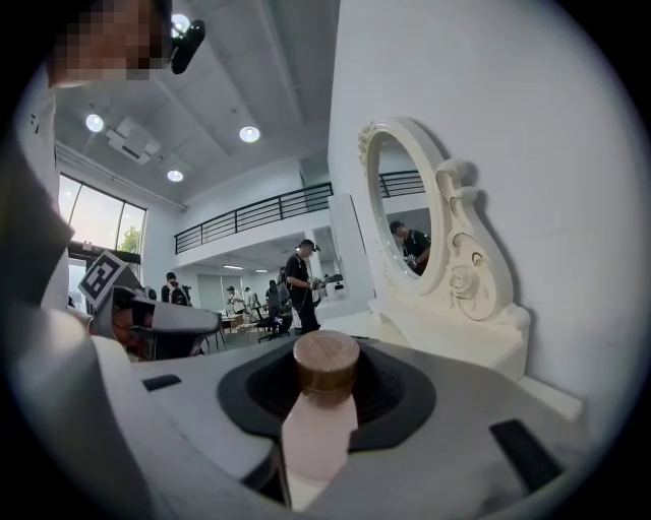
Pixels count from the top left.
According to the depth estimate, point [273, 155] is 429 centimetres from the camera.
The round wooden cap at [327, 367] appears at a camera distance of 7 centimetres.
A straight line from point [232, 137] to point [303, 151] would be 226 centimetres long.
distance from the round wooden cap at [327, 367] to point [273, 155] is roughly 566 centimetres
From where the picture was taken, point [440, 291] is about 34 centimetres away.
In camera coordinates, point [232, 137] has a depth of 345 centimetres.
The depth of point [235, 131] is 332 centimetres.
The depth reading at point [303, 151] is 437 centimetres.
